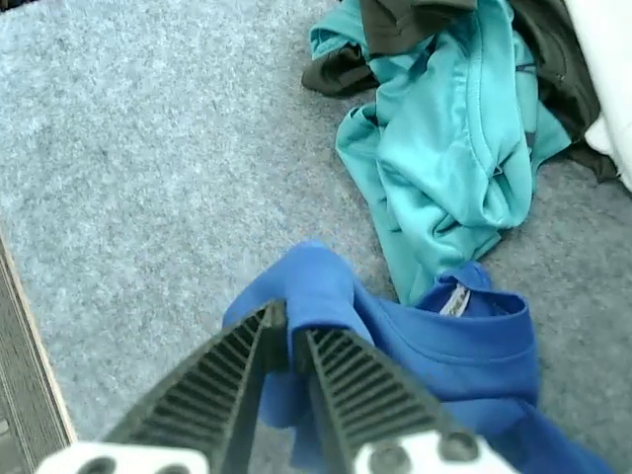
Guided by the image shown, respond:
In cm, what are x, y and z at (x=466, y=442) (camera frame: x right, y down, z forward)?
(2.6, 3.5, 7.7)

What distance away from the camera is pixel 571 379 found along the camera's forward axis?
25.1 cm

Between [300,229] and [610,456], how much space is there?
21.3 cm

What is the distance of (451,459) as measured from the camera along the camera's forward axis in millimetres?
73

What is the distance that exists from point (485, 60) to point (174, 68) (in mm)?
215

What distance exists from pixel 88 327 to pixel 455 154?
0.776ft

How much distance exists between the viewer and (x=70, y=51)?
33.5 cm

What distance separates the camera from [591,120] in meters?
0.275

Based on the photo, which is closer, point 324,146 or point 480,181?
point 480,181

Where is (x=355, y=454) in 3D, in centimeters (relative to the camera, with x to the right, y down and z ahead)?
(0.7, 3.7, 7.7)

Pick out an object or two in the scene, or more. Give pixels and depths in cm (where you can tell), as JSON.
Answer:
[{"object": "teal shirt", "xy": [444, 168], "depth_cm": 25.6}, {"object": "blue shirt", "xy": [326, 286]}]

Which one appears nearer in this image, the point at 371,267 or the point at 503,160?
the point at 503,160

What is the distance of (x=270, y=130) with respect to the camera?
0.310m

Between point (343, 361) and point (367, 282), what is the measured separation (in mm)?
169

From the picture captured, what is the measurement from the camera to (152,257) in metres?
0.278

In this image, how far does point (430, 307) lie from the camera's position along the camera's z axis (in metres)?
0.241

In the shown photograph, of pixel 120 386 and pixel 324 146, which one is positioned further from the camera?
pixel 324 146

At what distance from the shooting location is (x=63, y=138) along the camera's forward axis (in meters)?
0.308
